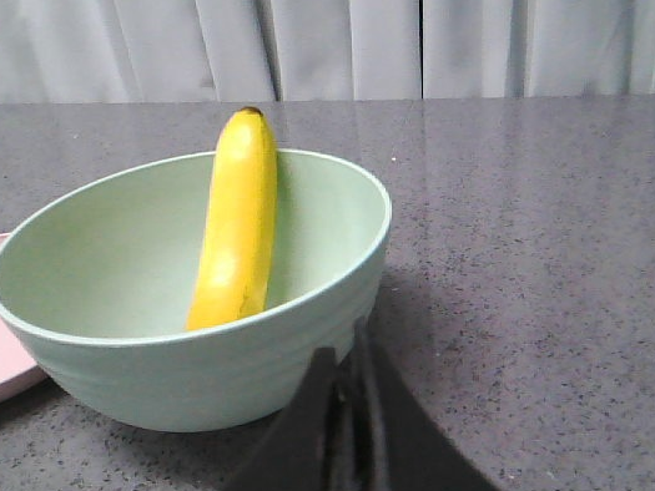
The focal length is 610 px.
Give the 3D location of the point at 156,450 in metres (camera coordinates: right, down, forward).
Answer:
(-0.086, 0.103, 0.316)

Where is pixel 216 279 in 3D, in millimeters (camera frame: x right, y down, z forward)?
(-60, 18, 333)

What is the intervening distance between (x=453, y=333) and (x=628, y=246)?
159mm

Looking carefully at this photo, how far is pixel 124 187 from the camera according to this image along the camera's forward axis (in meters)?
0.388

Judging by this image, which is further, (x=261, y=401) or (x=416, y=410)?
(x=261, y=401)

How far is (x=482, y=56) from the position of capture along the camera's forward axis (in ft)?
2.430

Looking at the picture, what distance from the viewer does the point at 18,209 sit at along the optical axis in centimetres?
59.5

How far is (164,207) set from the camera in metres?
0.403

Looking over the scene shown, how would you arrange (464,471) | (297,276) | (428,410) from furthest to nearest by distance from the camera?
1. (297,276)
2. (428,410)
3. (464,471)

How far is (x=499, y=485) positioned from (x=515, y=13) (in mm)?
586

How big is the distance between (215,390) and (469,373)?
148mm

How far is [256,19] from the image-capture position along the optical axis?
0.783 m

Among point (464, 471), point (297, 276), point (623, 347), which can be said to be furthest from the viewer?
point (297, 276)

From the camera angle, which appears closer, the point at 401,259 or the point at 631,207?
the point at 401,259

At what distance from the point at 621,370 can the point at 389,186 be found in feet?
0.919

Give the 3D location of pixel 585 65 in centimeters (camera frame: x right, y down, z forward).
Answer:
(30.2, -21.1, 71.1)

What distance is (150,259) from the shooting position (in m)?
0.399

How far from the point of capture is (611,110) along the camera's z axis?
67.5 cm

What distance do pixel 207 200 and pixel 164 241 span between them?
0.128 ft

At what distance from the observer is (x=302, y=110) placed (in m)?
0.782

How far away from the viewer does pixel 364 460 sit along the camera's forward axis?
92mm

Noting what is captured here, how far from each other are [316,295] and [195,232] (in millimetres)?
185
